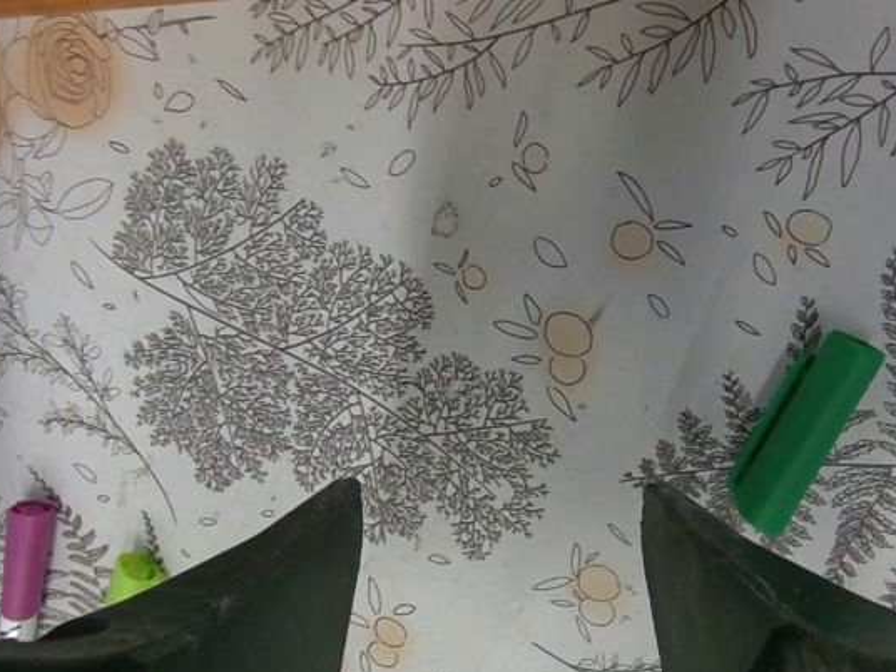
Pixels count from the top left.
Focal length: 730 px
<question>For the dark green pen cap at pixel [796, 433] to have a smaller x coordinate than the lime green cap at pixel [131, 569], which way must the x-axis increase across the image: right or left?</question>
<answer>Left</answer>
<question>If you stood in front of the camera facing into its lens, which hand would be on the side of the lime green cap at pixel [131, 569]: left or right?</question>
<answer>Right</answer>
